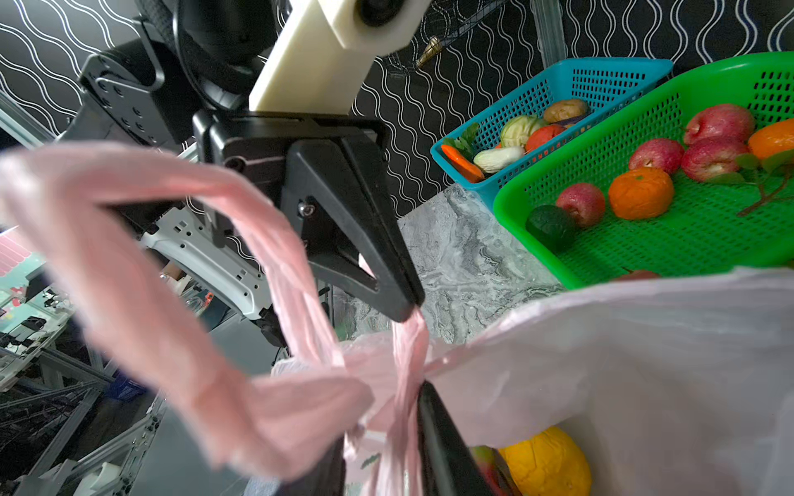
### Forward gap along the gripper's pointing direction between gripper tips and the green fruit basket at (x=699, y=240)?
Approximately 22.9 cm

### In which lateral direction, left or right, does the green fruit basket sit relative to the gripper?
Right

